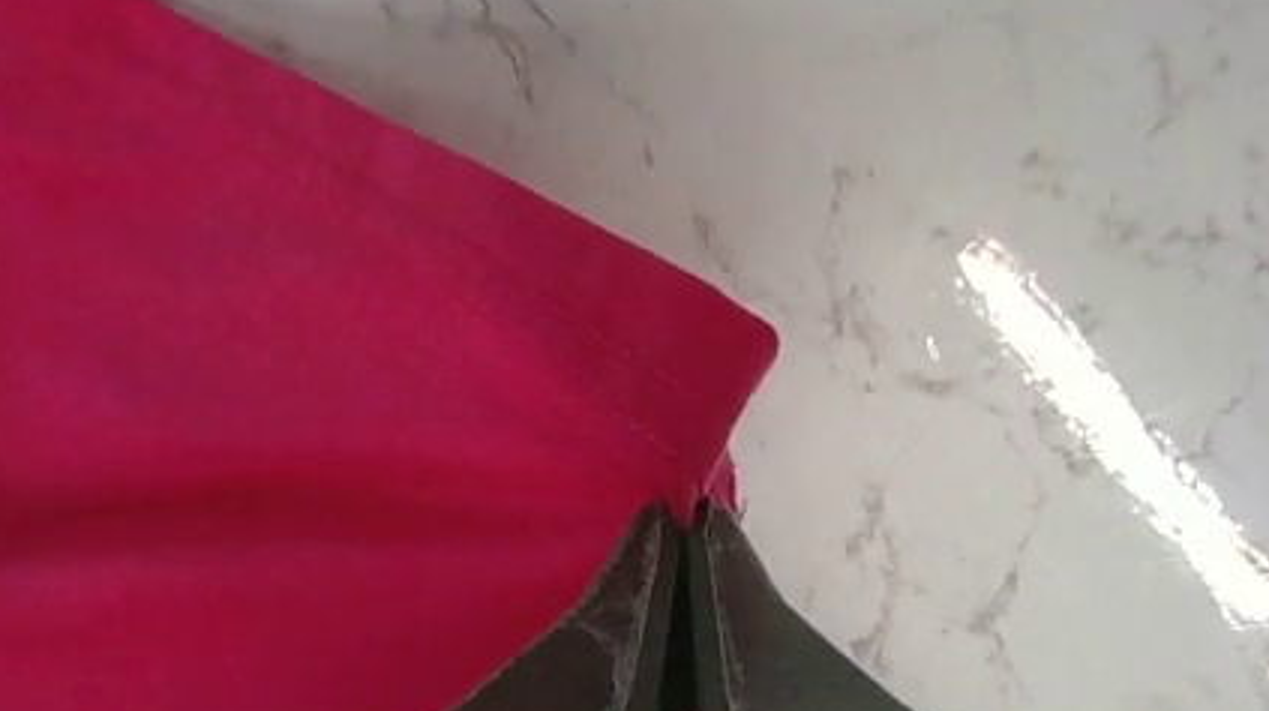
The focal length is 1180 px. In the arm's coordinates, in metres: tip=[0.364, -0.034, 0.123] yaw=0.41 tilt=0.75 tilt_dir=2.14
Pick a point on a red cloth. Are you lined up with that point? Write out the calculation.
Red cloth: at (184, 406)
Spot straight below the gripper: (759, 401)
Gap right in the picture ≈ -0.128 m
Gap up in the picture ≈ 0.000 m
Picture right, in the arm's axes = (cos(yaw), sin(yaw)) = (cos(0.41), sin(0.41)) = (0.917, 0.399)
Picture up, in the arm's axes = (-sin(yaw), cos(yaw)) = (-0.399, 0.917)
Move = gap right × picture right + gap up × picture up = -0.128 × (0.917, 0.399) + 0.000 × (-0.399, 0.917) = (-0.117, -0.051) m
Goal = tip + move = (0.364, -0.034) + (-0.117, -0.051) = (0.247, -0.085) m
Length of the move = √((-0.117)² + (-0.051)²) = 0.128 m
Lined up (within 0.02 m)? 0.128 ≥ 0.02, so no
